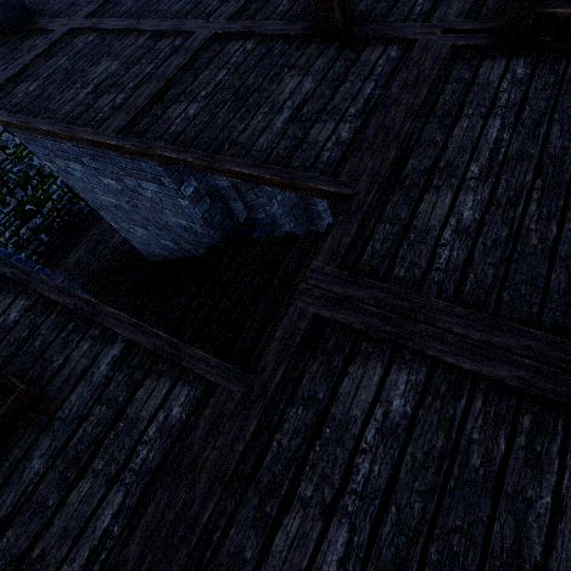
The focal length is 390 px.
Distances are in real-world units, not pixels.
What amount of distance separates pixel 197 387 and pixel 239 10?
16.5 ft

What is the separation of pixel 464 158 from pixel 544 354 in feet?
5.11

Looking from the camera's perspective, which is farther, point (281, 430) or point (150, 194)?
point (150, 194)

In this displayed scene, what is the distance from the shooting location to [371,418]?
214cm

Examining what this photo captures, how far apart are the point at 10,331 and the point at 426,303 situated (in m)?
3.15

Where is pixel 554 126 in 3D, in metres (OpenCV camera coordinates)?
(2.03, -1.20, 2.68)

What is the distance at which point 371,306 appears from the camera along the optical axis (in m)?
2.45

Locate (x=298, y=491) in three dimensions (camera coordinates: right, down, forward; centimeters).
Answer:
(8, 105, 209)

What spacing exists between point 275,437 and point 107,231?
1413cm

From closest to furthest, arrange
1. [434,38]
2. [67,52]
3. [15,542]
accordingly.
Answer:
[15,542] < [434,38] < [67,52]

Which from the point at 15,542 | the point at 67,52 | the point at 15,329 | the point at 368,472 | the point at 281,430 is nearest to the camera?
the point at 368,472

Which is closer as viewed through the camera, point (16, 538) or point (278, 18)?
point (16, 538)

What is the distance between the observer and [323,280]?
2.61m

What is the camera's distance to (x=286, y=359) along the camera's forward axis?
2421 mm

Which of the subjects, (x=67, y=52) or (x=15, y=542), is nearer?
(x=15, y=542)

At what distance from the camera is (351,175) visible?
9.82ft

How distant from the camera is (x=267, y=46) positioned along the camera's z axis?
4.41 metres

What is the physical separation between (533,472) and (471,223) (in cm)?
149

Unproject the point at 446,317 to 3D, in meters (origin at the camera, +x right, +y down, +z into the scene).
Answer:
(0.95, 0.18, 2.24)

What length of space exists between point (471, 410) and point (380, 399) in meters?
0.47

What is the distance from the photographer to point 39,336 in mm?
3172

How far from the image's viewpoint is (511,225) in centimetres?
241

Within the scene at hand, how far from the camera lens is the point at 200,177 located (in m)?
4.87
